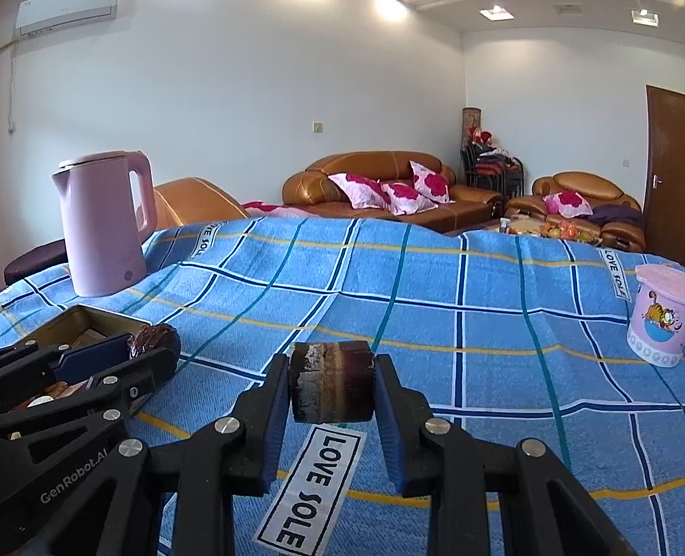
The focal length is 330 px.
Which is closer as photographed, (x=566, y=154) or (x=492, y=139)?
(x=566, y=154)

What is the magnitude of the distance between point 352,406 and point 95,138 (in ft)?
7.830

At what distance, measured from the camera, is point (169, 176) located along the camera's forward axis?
1984 millimetres

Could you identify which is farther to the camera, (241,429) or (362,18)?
(362,18)

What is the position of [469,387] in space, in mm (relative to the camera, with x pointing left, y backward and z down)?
(-100, -231, 85)

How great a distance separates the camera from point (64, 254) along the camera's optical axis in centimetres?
128.0

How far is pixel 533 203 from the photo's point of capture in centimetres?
279.6

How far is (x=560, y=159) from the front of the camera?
10.205 feet

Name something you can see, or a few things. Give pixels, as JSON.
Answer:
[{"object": "pink cartoon cup", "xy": [666, 318]}]

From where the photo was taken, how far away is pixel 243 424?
7.7 centimetres

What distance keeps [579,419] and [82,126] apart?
8.296 feet

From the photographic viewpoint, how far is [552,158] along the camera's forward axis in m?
3.189

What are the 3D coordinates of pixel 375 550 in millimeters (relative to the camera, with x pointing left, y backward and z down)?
(-19, -120, 137)

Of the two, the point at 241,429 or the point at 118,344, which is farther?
the point at 118,344

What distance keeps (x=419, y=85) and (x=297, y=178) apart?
80.19 inches

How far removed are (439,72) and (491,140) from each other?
1.120 metres

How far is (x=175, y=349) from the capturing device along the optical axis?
15.6 centimetres

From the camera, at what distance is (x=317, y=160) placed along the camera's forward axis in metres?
2.730
